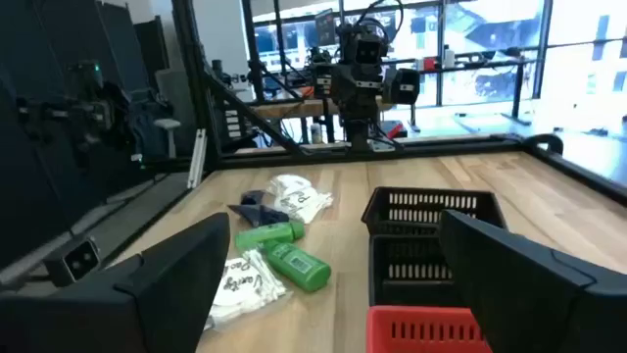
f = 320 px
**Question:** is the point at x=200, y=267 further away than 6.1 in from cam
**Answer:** No

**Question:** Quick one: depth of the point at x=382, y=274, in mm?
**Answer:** 346

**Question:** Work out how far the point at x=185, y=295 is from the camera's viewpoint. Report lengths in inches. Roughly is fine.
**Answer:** 3

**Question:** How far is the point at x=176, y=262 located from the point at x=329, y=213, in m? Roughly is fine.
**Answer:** 0.46

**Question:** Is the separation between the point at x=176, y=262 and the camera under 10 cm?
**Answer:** Yes

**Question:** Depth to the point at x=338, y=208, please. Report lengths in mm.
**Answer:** 538

